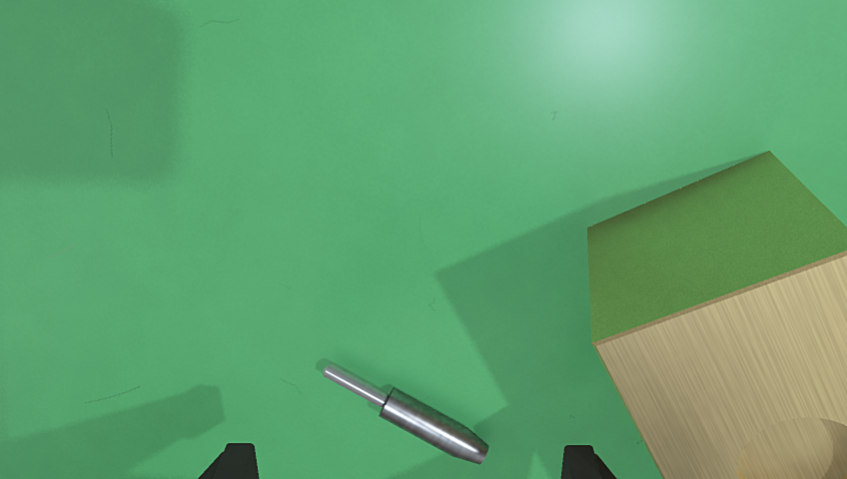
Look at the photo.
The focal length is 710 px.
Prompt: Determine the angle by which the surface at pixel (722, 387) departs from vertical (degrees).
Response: 90°.

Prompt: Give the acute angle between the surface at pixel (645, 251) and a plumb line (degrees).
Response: 0°.

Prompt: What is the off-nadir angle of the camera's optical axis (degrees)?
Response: 24°.

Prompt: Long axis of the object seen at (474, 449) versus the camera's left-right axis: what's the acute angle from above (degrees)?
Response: 26°.

